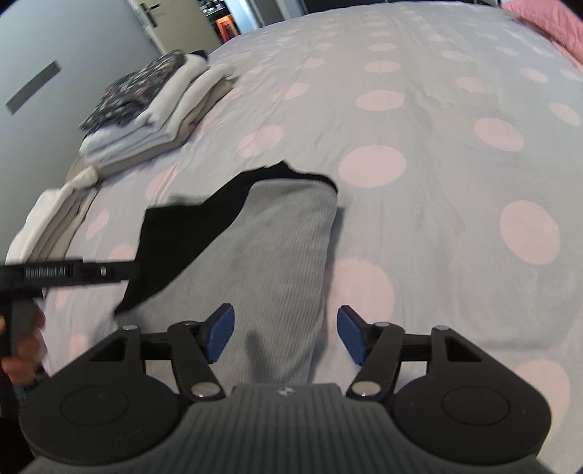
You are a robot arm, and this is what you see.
<question>From this vantage point, how far off is the bed seen at x=456, y=204, in centimeters? Number only.</question>
<answer>21.1</answer>
<question>what depth is the surface at x=188, y=314 at
Answer in centimeters. Number only.</question>
<answer>20.9</answer>
<question>How far is the bed seen at x=456, y=204 located from the surface at x=237, y=161, in centimeters? Number only.</question>
<answer>27.9</answer>
<question>distance camera the surface at x=212, y=139
Answer in centimeters. Number only.</question>
<answer>42.8</answer>
<question>how far behind the surface at x=237, y=161, depth-wise, is the surface at x=344, y=46, in centimeters? Number only.</question>
<answer>17.4</answer>
<question>camera to the surface at x=309, y=242 distance pls
Answer in centimeters. Number only.</question>
<answer>20.0</answer>
<question>Is the surface at x=207, y=46 less than 340 cm away from where the picture was taken?</question>
<answer>yes</answer>
